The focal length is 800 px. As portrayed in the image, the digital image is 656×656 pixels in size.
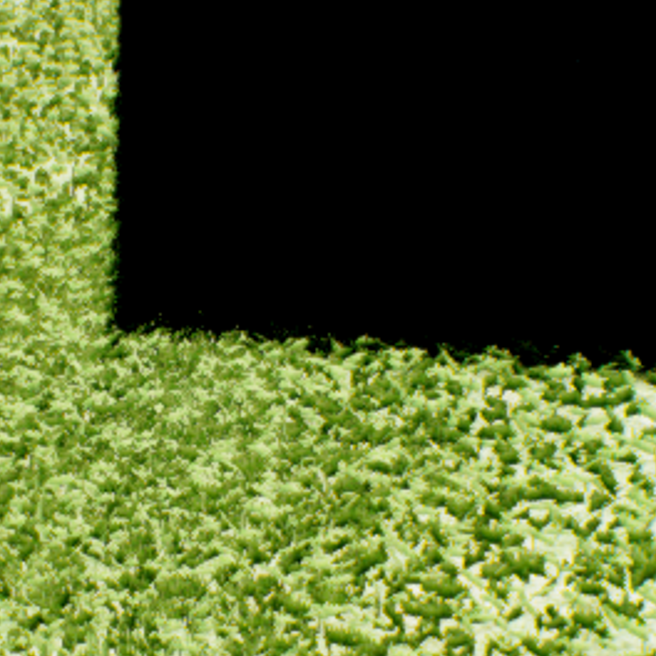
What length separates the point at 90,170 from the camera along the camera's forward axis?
18.2ft

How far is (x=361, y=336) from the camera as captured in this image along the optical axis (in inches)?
160

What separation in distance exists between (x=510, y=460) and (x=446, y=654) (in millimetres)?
973

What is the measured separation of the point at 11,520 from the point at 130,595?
24.8 inches

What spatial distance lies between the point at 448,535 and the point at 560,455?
0.73 metres

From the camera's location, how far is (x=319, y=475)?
3370 millimetres

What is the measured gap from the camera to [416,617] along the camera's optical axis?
2.78 m

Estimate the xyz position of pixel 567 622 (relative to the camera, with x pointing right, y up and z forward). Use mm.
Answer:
(791, -1018, 2847)

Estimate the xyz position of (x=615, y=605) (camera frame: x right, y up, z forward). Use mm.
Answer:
(955, -966, 2901)

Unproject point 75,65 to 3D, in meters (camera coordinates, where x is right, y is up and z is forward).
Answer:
(-2.31, 2.35, 7.10)

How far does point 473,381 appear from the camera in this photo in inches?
146

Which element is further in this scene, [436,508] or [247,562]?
[436,508]

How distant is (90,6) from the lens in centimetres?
855

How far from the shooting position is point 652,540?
3.15 meters

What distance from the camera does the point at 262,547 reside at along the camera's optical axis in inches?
116

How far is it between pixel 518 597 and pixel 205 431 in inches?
56.0

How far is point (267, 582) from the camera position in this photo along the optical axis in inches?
113

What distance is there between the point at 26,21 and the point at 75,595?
23.8ft

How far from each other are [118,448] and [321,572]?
108 cm
